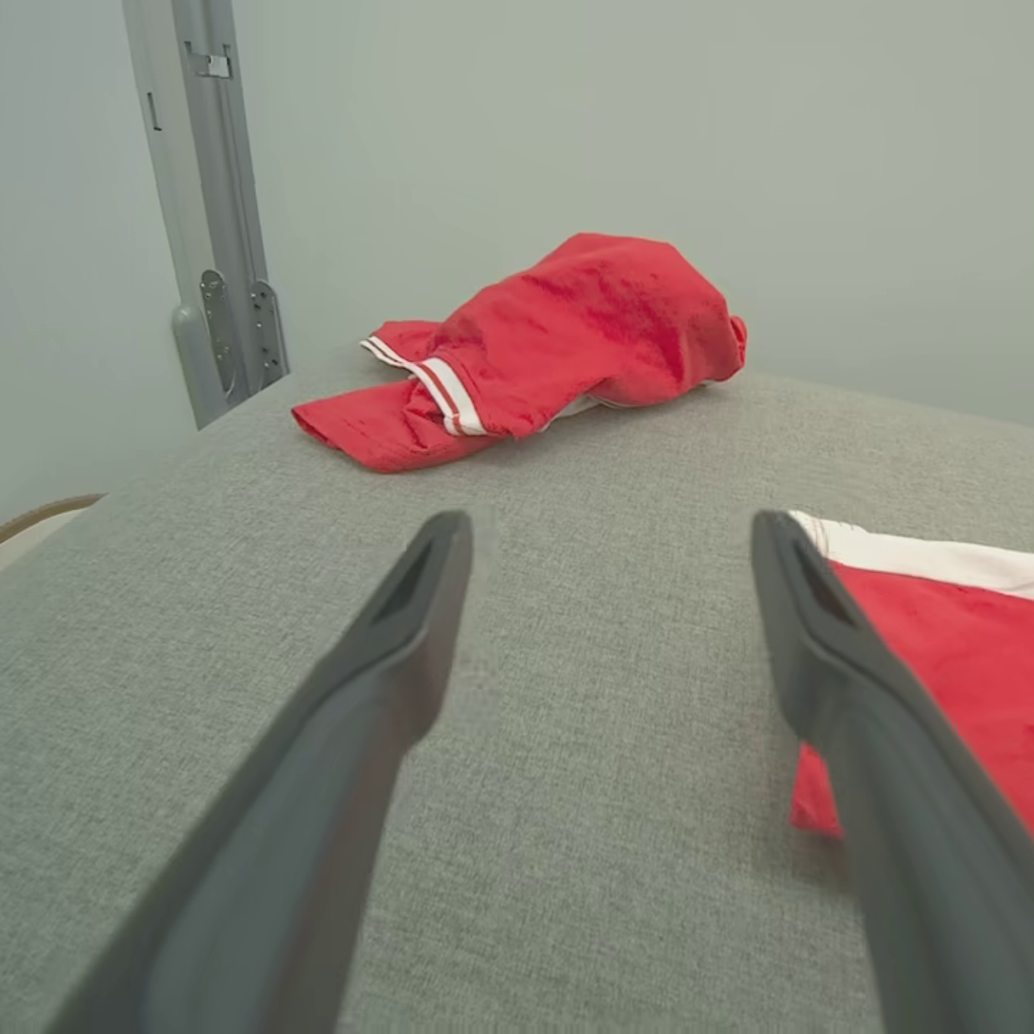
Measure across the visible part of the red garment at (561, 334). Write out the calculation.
Actual size: about 23.9 cm
Edge pixels: (293, 409), (717, 291)
Size in the image = sqrt((717 - 293)^2 + (409 - 291)^2) = 440 px
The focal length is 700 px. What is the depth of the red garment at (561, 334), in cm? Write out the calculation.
Distance from the camera = focal length * actual size / size in the image = 700 * 23.9 / 440 = 38.0 cm
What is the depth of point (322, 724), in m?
0.070
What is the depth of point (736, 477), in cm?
36.1
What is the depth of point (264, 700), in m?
0.237
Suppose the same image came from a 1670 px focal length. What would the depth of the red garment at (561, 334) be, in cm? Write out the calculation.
Distance from the camera = focal length * actual size / size in the image = 1670 * 23.9 / 440 = 90.7 cm
